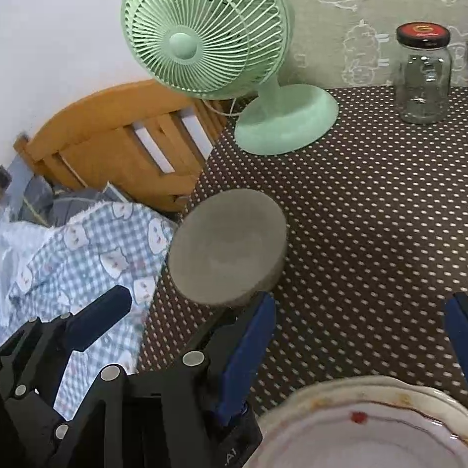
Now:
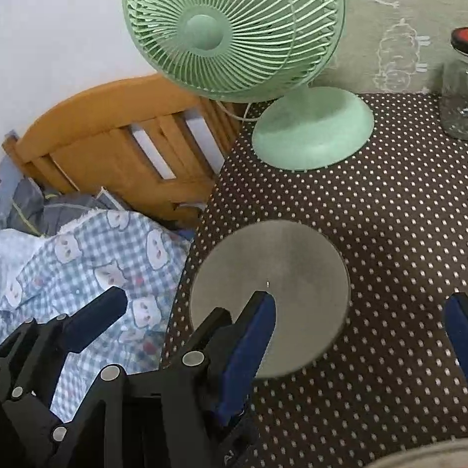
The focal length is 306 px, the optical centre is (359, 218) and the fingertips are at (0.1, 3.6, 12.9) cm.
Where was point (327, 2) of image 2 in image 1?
[273, 15]
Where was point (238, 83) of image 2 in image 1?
[212, 84]
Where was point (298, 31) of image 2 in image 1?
[251, 41]
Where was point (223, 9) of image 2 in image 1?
[194, 28]
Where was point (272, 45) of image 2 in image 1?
[233, 53]
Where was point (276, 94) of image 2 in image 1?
[246, 91]
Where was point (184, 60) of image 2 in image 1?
[170, 68]
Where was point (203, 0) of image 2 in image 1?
[180, 22]
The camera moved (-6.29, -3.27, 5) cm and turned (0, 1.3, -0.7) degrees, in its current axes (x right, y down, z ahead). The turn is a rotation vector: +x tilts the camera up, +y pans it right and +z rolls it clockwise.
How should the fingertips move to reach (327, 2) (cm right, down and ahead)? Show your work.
In image 1: (273, 15)
Lens distortion: too large to triangulate
Depth by eye ≈ 18.7 cm
Right of the camera ≈ -2.4 cm
Down from the camera ≈ -16.2 cm
Offset = (right, down, depth) - fingertips = (-2.4, -16.2, 18.7) - (0.1, 3.6, 12.9) = (-2.5, -19.8, 5.8) cm
Between the fingers? no
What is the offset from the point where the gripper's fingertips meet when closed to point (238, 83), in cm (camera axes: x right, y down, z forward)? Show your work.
In image 1: (212, 84)
Lens distortion: too large to triangulate
Depth by eye ≈ 24.0 cm
Right of the camera ≈ -10.8 cm
Down from the camera ≈ -12.0 cm
Offset = (right, down, depth) - fingertips = (-10.8, -12.0, 24.0) - (0.1, 3.6, 12.9) = (-10.9, -15.6, 11.1) cm
Between the fingers? no
